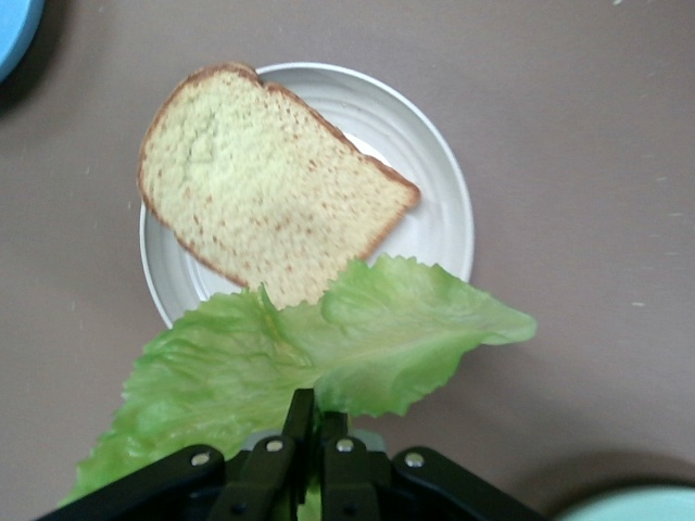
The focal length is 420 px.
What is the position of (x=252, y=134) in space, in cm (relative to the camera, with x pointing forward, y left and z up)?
(23.6, 5.5, 7.2)

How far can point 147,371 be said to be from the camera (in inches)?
6.78

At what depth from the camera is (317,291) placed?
0.825 feet

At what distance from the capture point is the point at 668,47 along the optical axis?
0.235m

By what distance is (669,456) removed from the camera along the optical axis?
0.250 metres

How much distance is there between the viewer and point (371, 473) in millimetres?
107

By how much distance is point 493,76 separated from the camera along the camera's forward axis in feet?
0.817

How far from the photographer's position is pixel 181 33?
0.274 m

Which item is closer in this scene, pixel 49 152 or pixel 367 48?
pixel 367 48

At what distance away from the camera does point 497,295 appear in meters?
0.259

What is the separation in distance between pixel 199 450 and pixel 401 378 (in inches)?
3.11

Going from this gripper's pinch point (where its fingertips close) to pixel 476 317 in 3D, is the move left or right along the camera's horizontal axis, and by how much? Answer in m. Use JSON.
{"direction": "right", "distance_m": 0.067}

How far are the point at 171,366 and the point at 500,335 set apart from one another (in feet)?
0.457

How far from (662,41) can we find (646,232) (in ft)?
0.352

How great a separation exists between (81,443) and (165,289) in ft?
0.484

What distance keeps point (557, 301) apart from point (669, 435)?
0.339 feet

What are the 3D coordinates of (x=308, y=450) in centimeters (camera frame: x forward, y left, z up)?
(12.8, 1.3, -5.8)

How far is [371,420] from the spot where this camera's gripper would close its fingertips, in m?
0.124

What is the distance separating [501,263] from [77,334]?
0.298m

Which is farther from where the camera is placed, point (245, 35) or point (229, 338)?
point (245, 35)

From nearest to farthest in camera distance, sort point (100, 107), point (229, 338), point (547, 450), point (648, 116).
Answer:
1. point (229, 338)
2. point (648, 116)
3. point (547, 450)
4. point (100, 107)

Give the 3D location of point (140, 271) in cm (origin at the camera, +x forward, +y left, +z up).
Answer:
(29.1, 14.6, -0.7)

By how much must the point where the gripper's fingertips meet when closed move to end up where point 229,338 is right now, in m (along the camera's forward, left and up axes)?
(0.015, 0.040, 0.027)

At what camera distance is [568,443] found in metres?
0.258

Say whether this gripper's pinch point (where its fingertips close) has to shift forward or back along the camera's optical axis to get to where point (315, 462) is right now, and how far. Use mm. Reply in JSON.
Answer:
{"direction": "back", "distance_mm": 36}

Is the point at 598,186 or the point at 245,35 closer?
the point at 598,186

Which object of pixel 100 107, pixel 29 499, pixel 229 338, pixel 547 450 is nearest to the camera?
pixel 229 338
